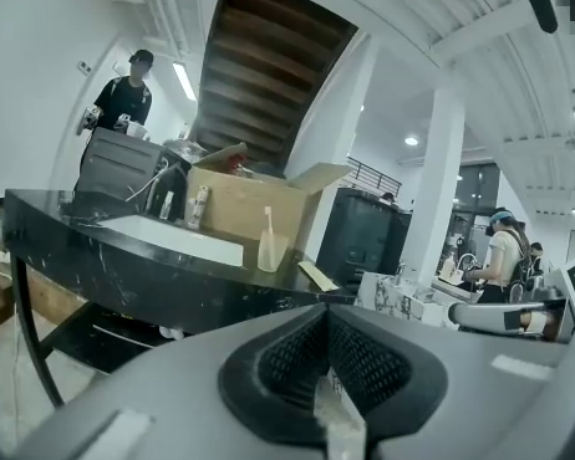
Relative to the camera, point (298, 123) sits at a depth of 2116mm.
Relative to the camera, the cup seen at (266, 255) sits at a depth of 500mm.
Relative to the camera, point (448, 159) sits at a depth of 1071mm.
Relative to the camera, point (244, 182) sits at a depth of 793mm.
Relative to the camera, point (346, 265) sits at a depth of 1317mm.
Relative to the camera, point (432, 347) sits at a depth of 46mm.
